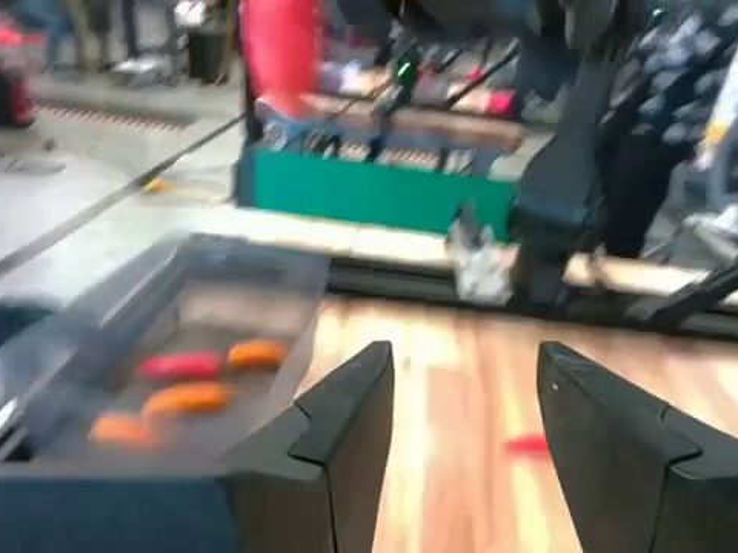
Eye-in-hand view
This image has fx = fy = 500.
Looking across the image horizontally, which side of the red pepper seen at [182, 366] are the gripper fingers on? right
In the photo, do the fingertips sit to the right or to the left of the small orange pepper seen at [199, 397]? right
